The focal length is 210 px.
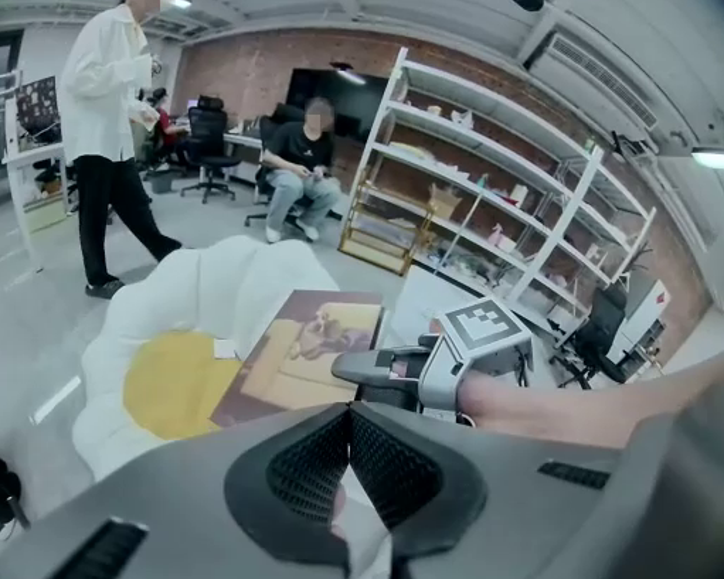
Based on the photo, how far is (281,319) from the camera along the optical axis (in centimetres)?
32.0

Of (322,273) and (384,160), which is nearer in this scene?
(322,273)

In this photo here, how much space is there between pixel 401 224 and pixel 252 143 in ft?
6.75

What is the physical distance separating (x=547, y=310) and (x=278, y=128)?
3.77m

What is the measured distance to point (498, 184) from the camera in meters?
2.16

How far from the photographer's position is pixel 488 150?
1.75 meters

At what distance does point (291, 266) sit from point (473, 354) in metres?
0.49

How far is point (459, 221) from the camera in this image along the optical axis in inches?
96.38

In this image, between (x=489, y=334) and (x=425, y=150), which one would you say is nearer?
(x=489, y=334)

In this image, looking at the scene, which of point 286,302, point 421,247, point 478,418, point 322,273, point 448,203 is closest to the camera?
point 478,418

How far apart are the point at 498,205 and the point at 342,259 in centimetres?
190.0

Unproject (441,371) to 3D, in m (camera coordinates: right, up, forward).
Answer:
(0.064, -0.065, 0.160)

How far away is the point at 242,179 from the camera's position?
120.02 inches

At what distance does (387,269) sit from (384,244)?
0.29 metres

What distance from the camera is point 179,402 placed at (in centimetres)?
39.6

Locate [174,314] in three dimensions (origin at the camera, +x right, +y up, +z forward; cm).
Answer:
(-60.7, -7.9, 55.4)

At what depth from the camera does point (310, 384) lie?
233 millimetres

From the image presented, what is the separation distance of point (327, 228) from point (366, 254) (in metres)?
0.74

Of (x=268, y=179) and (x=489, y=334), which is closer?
(x=489, y=334)

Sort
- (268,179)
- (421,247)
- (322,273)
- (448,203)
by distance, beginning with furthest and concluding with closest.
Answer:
(421,247) > (448,203) > (268,179) > (322,273)

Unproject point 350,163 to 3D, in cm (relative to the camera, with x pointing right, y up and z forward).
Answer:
(-13.3, 164.8, 257.7)

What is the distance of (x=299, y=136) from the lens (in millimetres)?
1460

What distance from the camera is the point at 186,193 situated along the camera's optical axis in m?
2.11
